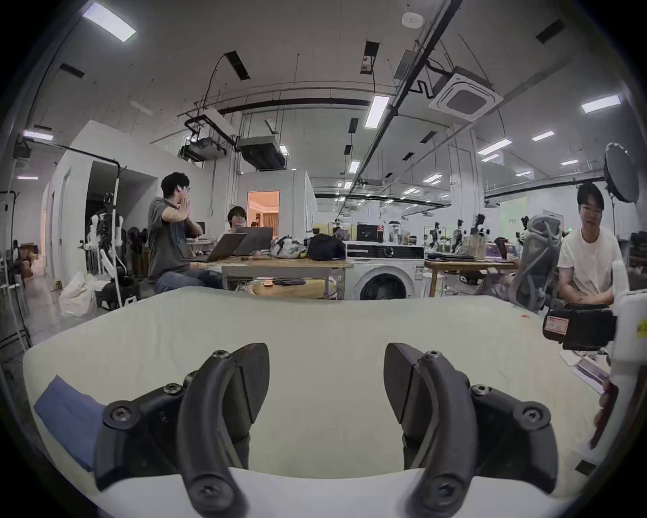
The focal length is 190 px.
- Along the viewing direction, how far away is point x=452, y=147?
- approx. 496.1 cm
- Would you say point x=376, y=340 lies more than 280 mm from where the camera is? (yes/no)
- yes
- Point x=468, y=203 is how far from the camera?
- approx. 500.3 cm
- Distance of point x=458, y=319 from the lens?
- approx. 65.5 cm
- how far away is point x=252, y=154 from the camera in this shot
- approx. 457.1 cm
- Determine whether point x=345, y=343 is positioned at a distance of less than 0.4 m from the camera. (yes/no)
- no
